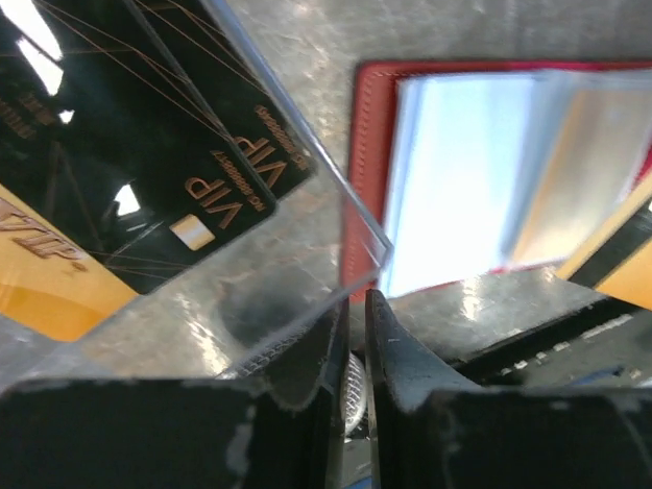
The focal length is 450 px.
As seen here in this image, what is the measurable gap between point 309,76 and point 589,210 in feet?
0.509

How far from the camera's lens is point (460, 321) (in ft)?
0.808

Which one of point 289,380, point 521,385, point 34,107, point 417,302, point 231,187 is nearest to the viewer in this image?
point 289,380

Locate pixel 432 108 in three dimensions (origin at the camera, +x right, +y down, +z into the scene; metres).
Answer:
(0.037, -0.047, 0.153)

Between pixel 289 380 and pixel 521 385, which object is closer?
pixel 289 380

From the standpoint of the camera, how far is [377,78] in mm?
149

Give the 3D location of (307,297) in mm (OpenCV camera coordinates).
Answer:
(-8, 23, 199)

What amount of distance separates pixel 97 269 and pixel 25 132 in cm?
4.7

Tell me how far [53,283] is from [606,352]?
0.358 meters

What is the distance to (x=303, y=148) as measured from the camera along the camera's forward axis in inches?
5.83

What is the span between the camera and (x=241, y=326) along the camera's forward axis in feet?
0.646

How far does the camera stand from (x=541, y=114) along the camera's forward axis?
0.169 meters

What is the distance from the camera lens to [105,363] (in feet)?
0.609

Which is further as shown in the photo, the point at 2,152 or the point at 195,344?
the point at 195,344

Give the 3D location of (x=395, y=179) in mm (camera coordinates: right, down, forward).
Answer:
(26, -24, 166)

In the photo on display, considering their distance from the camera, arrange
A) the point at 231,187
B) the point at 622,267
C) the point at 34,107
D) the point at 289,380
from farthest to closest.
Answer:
the point at 622,267, the point at 231,187, the point at 34,107, the point at 289,380

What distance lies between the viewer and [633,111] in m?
0.183

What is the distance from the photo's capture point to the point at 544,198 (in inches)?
7.74

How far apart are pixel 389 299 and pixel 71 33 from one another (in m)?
0.160

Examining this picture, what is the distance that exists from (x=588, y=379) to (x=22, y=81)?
39.0 centimetres

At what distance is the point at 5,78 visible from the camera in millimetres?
110

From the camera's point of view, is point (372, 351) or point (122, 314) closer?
point (372, 351)
